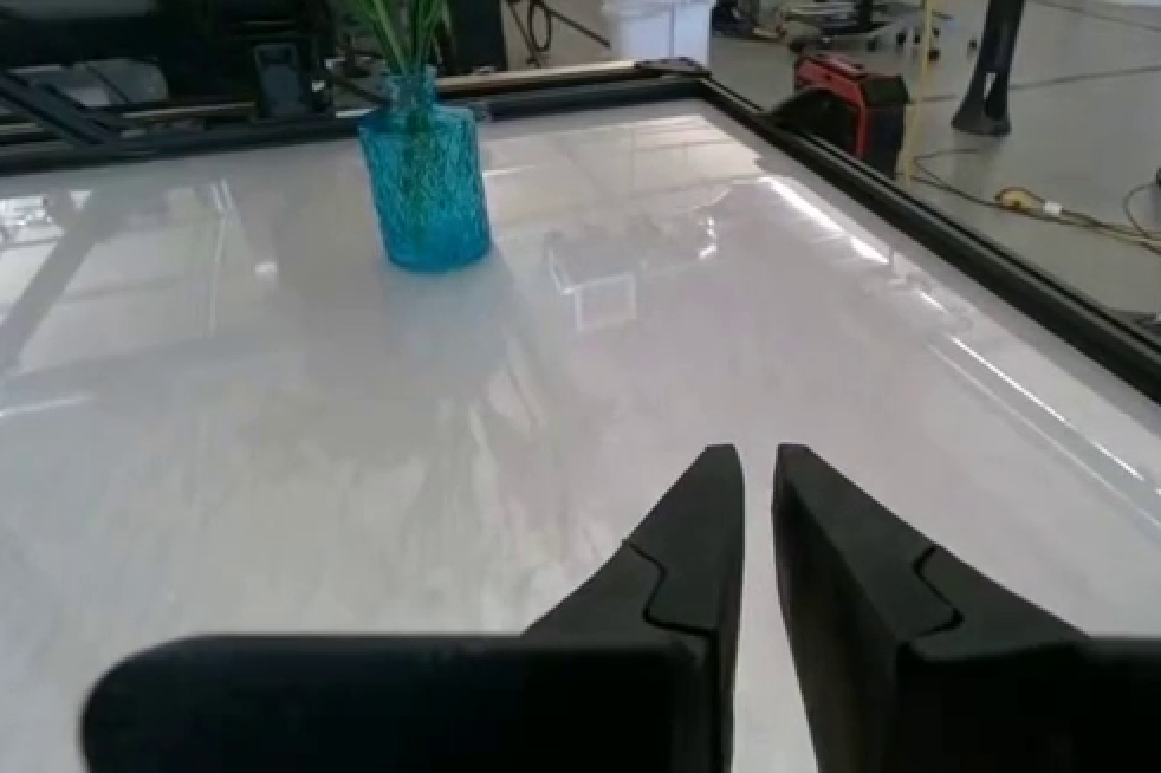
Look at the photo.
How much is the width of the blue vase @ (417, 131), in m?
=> 0.060 m
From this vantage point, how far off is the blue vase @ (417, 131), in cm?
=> 41.8 cm
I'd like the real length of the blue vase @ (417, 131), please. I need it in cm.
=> 11.1 cm
